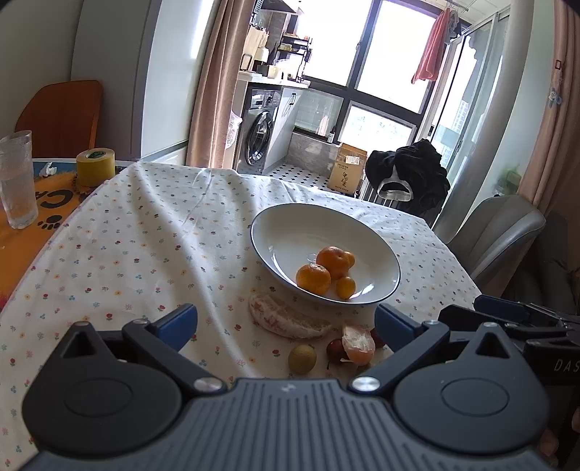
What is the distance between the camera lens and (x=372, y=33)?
2.004m

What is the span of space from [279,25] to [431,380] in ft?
10.161

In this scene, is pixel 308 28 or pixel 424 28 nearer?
pixel 424 28

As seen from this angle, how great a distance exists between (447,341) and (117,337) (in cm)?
11.6

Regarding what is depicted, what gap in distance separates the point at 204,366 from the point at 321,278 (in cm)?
15.4

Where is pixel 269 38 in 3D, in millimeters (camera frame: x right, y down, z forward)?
(-182, -2102, 2217)

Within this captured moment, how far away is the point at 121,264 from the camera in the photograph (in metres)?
0.273

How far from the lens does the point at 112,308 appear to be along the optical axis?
223 millimetres

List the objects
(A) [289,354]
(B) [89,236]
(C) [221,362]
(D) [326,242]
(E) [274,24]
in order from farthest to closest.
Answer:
1. (E) [274,24]
2. (D) [326,242]
3. (B) [89,236]
4. (A) [289,354]
5. (C) [221,362]

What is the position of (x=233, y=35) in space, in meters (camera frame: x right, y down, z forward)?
(-0.244, -0.939, 0.949)

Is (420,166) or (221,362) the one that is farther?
(420,166)

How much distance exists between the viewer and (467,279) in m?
0.443

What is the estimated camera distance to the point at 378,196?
132.3 centimetres

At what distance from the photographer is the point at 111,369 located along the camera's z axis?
0.055 metres

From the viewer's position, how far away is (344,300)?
1.024ft

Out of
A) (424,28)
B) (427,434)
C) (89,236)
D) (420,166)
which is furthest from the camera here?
(424,28)

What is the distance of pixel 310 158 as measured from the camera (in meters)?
2.864

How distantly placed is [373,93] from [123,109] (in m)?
2.412

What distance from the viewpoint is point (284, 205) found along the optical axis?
403 mm

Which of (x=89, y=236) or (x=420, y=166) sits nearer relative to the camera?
(x=89, y=236)

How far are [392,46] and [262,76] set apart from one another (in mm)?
1540

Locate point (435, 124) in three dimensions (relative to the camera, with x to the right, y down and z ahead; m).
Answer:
(1.318, -1.037, 1.973)

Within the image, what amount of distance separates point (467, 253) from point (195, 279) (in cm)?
130.1
